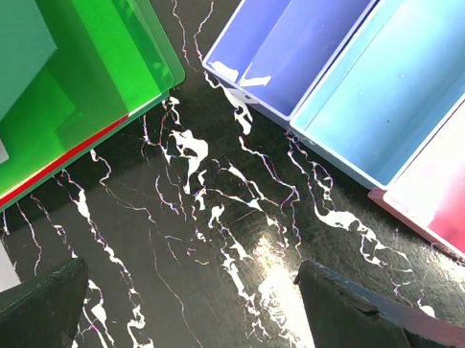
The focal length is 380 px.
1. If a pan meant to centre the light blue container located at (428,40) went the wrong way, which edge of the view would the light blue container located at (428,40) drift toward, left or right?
right
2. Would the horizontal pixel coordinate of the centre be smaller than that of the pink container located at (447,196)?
yes
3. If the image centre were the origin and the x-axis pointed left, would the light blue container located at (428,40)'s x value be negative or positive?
negative
